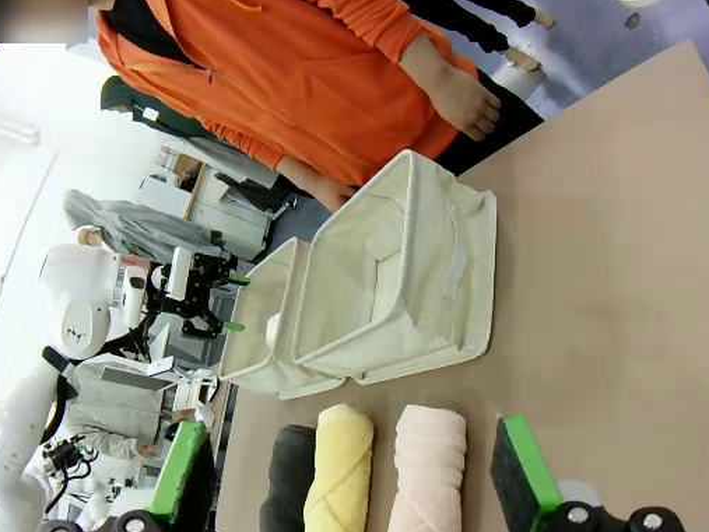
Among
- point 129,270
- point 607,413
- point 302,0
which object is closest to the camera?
point 607,413

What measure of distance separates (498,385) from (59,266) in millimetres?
652

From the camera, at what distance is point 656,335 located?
1.200ft

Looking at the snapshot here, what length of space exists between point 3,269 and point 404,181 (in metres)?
4.828

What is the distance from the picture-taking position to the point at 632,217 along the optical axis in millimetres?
424

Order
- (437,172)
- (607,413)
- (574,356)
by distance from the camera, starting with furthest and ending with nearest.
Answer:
(437,172)
(574,356)
(607,413)

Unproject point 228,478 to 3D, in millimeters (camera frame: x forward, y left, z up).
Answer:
(1111, 302, -499)

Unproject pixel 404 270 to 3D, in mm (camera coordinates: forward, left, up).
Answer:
(499, -49, -5)

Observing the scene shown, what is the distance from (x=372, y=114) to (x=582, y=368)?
1.648 ft

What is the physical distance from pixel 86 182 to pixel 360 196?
4.776m

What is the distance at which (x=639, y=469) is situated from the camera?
1.091 feet

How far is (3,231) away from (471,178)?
16.018 ft

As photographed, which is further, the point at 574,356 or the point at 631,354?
the point at 574,356

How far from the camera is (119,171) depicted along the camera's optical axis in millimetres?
4781

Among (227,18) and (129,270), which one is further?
(129,270)

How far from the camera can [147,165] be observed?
468.0 cm

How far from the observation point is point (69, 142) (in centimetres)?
429.3

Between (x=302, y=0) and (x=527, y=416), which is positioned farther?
(x=302, y=0)

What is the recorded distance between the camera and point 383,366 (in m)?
0.632

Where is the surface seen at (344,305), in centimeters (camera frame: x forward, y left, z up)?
(77.3, 1.5, -6.0)

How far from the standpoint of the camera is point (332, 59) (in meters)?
0.695

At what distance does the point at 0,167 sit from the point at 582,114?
5168mm

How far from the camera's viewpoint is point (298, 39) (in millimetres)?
667
